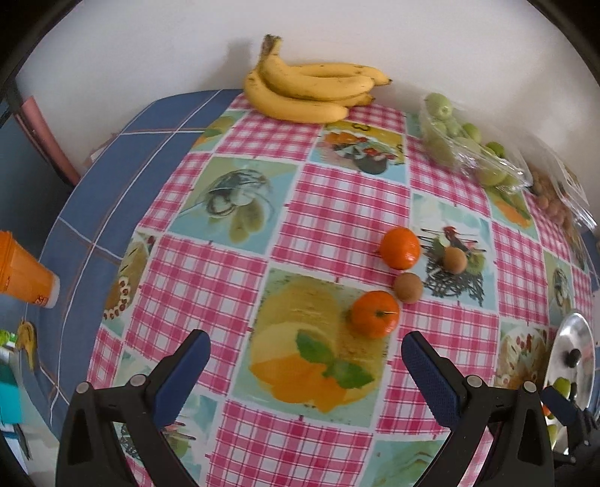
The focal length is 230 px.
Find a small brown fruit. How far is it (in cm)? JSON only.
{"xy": [408, 287], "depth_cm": 17.3}
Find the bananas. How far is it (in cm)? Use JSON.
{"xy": [311, 92], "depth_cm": 24.6}
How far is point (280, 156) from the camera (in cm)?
25.2
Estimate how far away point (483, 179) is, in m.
0.234
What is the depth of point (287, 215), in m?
0.222
